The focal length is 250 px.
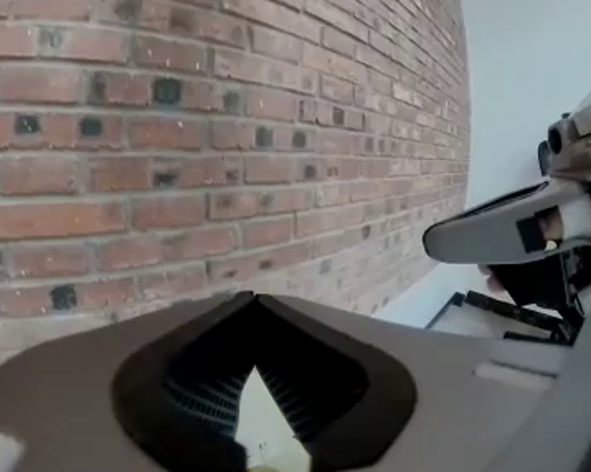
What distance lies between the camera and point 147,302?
0.357 meters

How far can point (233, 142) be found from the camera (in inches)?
14.53

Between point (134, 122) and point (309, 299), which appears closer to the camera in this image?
point (134, 122)

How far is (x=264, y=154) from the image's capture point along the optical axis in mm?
418

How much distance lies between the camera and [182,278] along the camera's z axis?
0.384 m

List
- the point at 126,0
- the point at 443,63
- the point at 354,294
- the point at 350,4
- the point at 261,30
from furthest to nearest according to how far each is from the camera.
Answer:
the point at 443,63 > the point at 354,294 > the point at 350,4 > the point at 261,30 > the point at 126,0

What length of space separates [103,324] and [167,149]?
29.0 centimetres

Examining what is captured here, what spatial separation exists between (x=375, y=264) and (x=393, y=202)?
20.2 centimetres

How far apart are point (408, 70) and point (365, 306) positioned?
782mm

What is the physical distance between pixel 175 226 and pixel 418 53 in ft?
3.164

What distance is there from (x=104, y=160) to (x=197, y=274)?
231 mm

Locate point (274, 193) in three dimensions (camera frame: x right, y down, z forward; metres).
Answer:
(-0.037, -0.077, 0.456)

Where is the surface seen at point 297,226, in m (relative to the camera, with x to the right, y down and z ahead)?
(0.005, -0.018, 0.521)

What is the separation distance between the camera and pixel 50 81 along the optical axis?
0.174m

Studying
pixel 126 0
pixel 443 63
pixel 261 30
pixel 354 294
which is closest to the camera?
pixel 126 0

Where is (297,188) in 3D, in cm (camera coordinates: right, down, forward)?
(0.6, -9.2, 49.1)

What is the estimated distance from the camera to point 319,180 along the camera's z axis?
525 millimetres

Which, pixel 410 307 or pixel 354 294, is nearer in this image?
pixel 354 294

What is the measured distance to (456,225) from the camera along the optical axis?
151 mm

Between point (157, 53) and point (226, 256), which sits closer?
point (157, 53)

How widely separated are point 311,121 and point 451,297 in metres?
1.484

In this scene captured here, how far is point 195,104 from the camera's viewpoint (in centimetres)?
30.9

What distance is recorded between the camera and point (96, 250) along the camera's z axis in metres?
0.283
